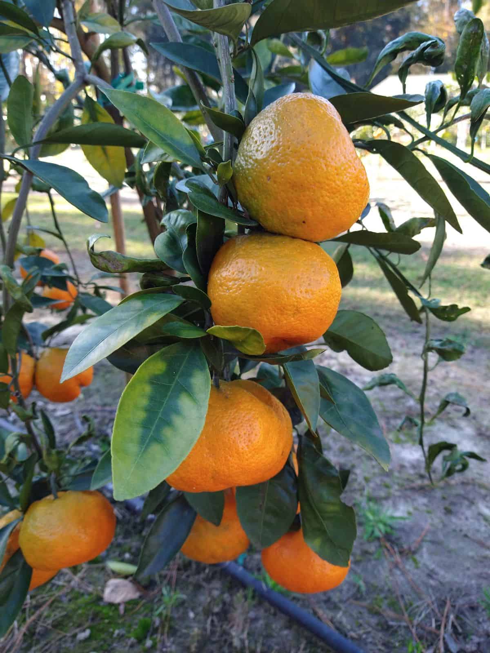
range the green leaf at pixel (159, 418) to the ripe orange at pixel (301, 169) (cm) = 14.3
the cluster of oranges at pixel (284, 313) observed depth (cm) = 35.5
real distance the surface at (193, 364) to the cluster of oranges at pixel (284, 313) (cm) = 5.6
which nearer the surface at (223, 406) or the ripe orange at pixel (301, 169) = ripe orange at pixel (301, 169)
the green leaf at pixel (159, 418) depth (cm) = 33.6
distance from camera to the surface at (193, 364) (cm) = 36.6
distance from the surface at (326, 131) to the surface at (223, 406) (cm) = 17.3
